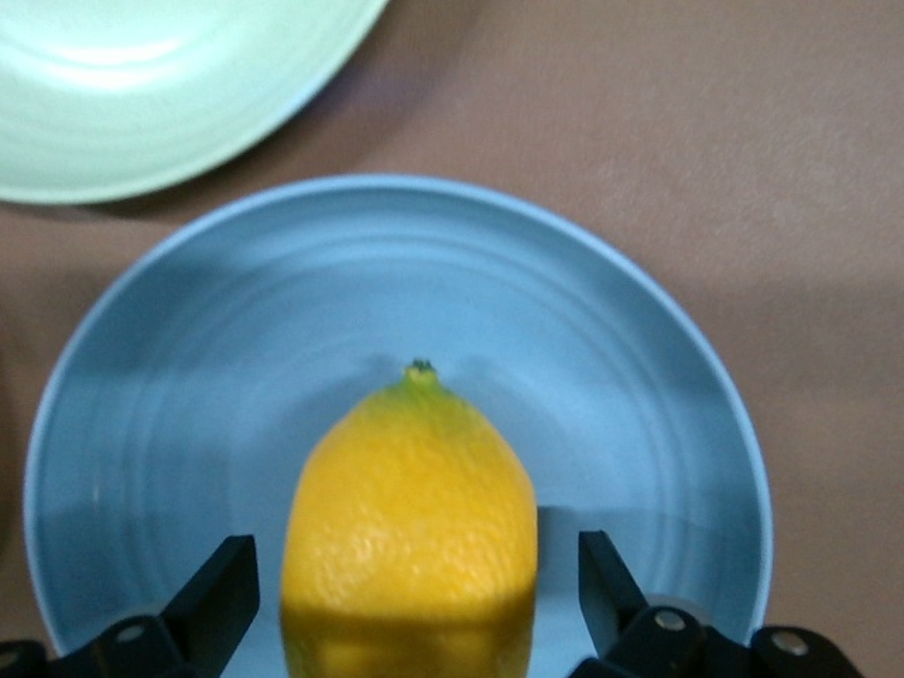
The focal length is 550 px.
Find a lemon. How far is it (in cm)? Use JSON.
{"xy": [410, 565], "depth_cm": 11.1}
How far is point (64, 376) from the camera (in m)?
0.140
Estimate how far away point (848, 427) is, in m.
0.157
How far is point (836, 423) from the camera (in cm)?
15.7
